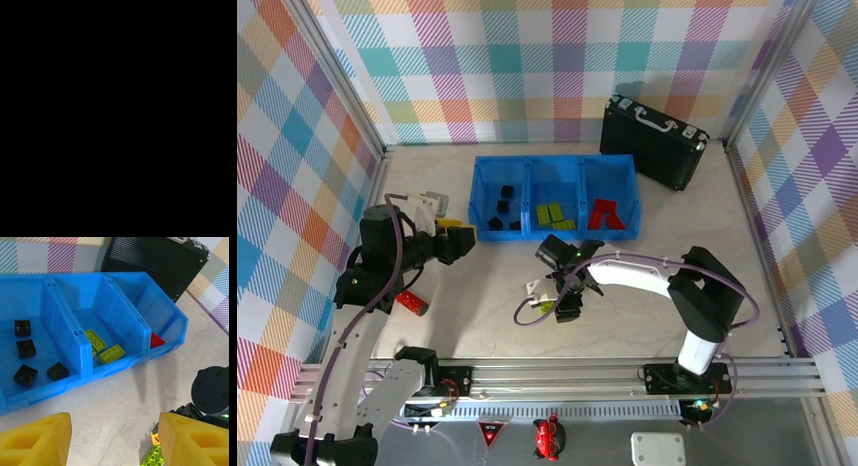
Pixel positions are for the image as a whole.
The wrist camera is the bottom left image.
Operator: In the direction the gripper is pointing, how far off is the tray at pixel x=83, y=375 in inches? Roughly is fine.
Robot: The approach depth from the fingertips to the tray at pixel x=83, y=375 is about 9 inches.
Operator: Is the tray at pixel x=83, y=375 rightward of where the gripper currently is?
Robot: no
